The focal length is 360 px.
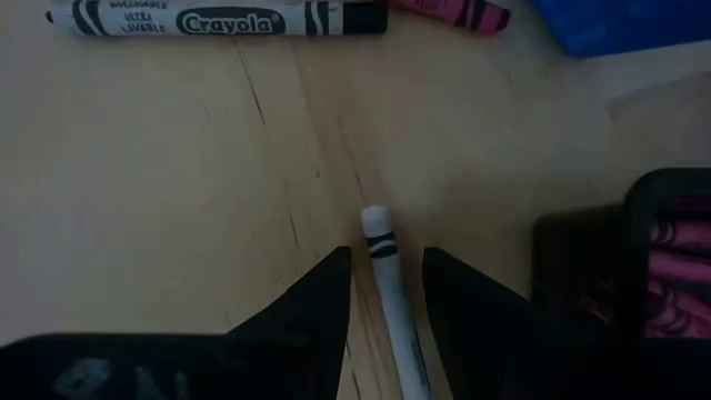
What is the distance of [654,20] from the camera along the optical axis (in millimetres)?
79

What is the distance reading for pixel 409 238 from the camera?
115 mm

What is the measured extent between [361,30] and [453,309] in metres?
0.082

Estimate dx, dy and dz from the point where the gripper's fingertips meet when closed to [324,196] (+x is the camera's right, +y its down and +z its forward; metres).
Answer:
(-0.020, -0.021, 0.003)

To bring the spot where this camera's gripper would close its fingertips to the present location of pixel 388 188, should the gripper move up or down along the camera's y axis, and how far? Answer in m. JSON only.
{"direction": "up", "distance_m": 0.024}

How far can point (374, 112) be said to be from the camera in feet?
0.367

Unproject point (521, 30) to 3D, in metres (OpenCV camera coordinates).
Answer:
(0.052, -0.055, 0.114)

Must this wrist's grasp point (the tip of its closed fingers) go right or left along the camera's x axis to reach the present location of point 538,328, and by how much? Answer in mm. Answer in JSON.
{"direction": "right", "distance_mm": 20}

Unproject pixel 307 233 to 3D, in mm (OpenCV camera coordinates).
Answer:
(-16, 10, 112)

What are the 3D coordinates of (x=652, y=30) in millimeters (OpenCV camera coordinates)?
(68, -40, 82)

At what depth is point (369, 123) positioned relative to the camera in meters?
0.112

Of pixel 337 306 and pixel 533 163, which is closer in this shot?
pixel 337 306

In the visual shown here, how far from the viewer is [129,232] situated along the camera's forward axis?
10.8 cm

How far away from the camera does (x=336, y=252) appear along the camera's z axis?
0.329ft

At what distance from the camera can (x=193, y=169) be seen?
0.108 meters

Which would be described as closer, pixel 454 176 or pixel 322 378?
pixel 322 378

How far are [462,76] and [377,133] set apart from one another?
33mm

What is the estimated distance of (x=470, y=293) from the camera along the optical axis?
0.075 meters

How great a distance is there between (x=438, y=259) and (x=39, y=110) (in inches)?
4.81

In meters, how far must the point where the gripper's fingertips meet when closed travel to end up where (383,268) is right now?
0.002

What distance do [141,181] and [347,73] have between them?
0.230ft

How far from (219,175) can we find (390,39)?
0.067 m

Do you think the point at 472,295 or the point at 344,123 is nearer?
the point at 472,295

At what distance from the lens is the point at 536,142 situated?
0.117m

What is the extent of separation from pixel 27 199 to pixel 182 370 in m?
0.109
